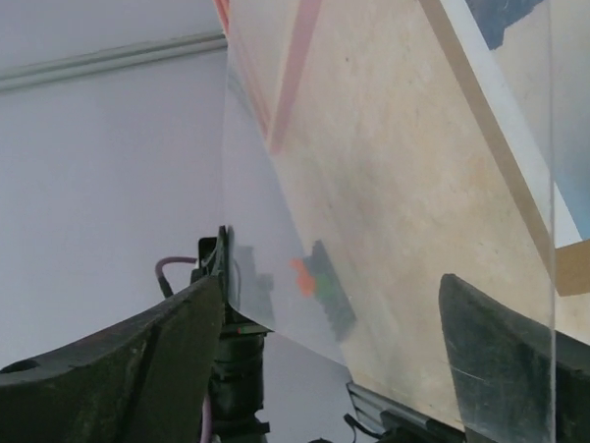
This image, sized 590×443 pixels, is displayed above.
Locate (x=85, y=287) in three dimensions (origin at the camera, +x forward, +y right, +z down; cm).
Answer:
(76.5, -35.4, 11.3)

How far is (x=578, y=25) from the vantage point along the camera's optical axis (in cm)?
13.5

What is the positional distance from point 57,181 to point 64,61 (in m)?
0.227

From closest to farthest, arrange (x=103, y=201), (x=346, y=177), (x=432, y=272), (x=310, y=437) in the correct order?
1. (x=432, y=272)
2. (x=346, y=177)
3. (x=310, y=437)
4. (x=103, y=201)

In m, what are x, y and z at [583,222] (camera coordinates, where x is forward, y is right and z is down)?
(0.155, 0.114, 0.000)

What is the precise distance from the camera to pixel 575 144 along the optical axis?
0.149 m

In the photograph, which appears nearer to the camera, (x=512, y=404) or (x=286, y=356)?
(x=512, y=404)

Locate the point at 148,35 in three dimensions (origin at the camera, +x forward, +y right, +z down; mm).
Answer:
(844, -276, -354)

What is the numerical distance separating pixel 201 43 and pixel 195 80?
7.6cm

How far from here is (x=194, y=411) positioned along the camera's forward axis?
0.124 meters

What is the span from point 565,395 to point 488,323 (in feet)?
0.118

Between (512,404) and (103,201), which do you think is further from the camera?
(103,201)

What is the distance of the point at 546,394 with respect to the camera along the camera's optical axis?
0.071 metres

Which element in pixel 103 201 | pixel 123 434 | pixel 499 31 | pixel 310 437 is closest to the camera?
pixel 123 434

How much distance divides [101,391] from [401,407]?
480 millimetres

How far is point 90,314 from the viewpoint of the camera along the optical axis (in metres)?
0.755

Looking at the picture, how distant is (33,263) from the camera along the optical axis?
0.767 meters

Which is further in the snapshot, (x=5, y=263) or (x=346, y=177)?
(x=5, y=263)

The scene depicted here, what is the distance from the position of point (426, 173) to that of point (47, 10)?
739mm

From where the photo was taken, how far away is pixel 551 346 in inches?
3.18

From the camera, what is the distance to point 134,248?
79.0 cm

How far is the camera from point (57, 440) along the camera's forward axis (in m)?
0.066

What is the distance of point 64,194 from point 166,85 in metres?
0.279
